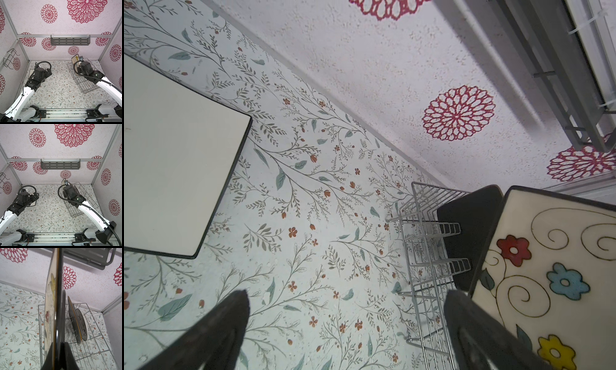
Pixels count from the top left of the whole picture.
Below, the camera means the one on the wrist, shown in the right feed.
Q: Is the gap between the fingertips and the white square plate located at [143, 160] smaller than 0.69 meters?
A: yes
